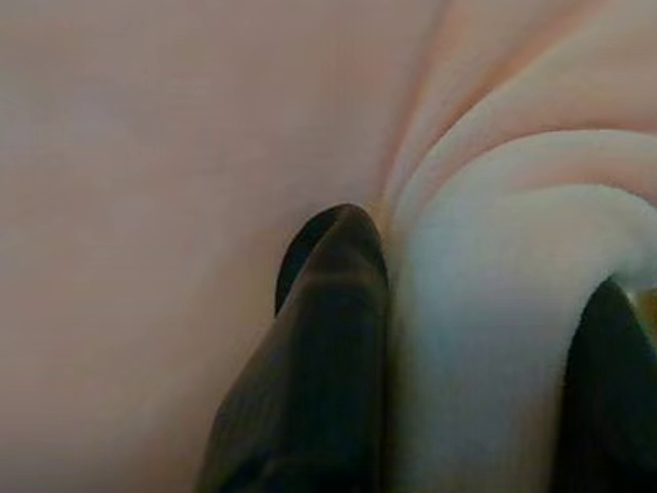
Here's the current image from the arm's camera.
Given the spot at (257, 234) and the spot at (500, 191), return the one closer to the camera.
The spot at (500, 191)
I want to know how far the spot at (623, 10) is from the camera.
Around 0.100 m
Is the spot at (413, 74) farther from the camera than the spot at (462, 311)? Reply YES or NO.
YES
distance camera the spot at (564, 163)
Around 0.085 m
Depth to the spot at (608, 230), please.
Around 0.077 m
